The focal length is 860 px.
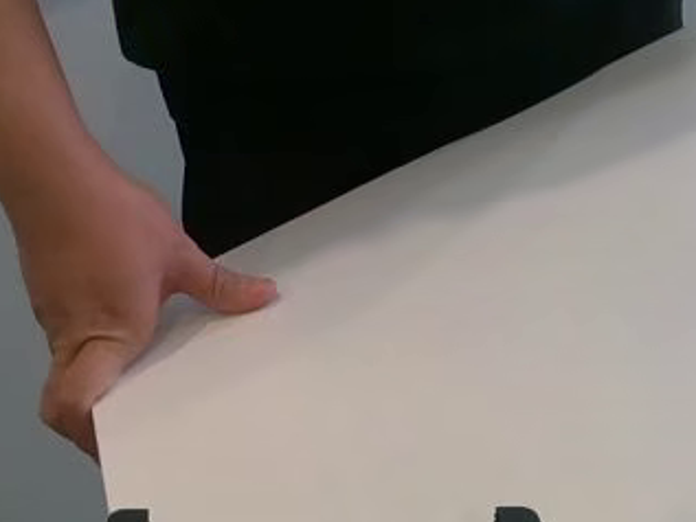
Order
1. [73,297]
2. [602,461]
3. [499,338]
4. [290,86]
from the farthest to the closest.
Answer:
1. [290,86]
2. [73,297]
3. [499,338]
4. [602,461]

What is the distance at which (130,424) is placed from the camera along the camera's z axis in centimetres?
37.6

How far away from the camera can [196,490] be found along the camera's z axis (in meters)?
0.322

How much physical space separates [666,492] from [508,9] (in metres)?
0.315

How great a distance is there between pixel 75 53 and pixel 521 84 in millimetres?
783

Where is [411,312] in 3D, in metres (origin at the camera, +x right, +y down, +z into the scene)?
(0.027, 0.023, 0.379)

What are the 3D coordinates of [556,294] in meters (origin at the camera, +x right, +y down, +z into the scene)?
(0.082, 0.014, 0.351)

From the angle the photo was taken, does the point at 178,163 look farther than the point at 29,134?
Yes

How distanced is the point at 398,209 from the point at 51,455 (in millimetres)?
1042

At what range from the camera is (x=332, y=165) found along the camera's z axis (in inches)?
21.08

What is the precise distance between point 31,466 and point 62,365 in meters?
1.011

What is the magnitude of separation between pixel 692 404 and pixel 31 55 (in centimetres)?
30.5

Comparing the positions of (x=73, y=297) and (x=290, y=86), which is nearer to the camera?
(x=73, y=297)

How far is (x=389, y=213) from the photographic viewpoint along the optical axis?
47.2cm

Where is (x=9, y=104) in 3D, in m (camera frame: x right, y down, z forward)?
(-0.151, -0.070, 0.376)

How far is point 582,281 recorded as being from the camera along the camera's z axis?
35.3 centimetres

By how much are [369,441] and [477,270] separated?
0.110 meters

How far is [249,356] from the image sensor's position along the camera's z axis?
0.393 metres

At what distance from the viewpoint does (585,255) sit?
36.9 centimetres

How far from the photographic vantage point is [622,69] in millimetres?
531

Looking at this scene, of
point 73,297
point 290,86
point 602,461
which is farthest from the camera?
point 290,86

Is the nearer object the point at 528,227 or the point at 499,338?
the point at 499,338

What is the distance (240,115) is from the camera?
52.5 cm
